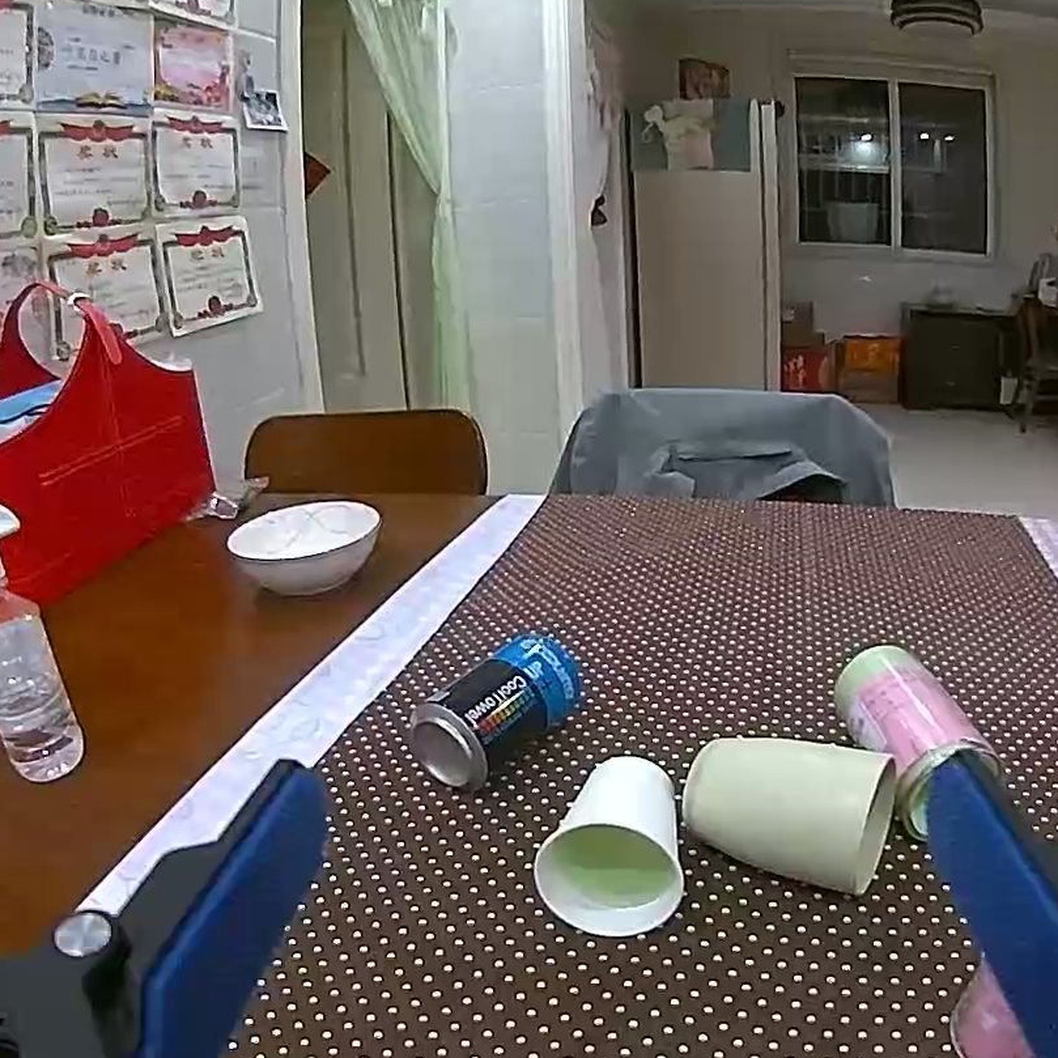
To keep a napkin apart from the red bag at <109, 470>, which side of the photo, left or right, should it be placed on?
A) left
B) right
B) right
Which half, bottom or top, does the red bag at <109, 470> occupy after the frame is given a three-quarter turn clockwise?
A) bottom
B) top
A) bottom
